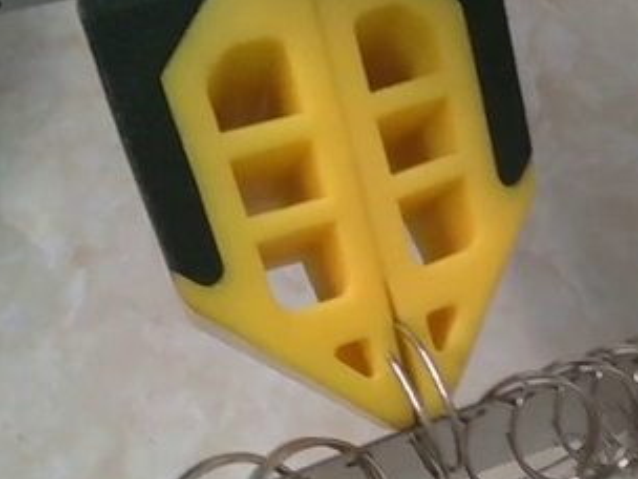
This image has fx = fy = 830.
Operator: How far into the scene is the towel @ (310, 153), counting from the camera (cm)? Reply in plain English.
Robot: I can't tell, because I don't see any towel.
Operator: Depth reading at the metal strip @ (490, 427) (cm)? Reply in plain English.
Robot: From where the picture was taken, the metal strip @ (490, 427) is about 12.6 centimetres away.
